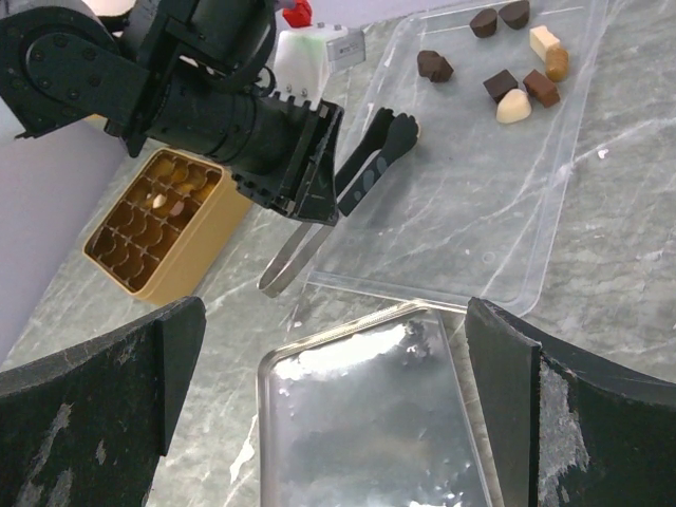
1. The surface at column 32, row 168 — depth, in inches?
The surface at column 32, row 168 is at a depth of 28.6 inches.
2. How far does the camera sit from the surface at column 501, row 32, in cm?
The surface at column 501, row 32 sits 51.1 centimeters from the camera.
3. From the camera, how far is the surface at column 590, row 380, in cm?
The distance from the camera to the surface at column 590, row 380 is 7.6 centimeters.
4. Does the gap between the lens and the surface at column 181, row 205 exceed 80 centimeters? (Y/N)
N
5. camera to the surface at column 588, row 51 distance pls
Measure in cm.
The distance from the camera to the surface at column 588, row 51 is 43.6 centimeters.
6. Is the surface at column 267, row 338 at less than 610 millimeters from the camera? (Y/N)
Y
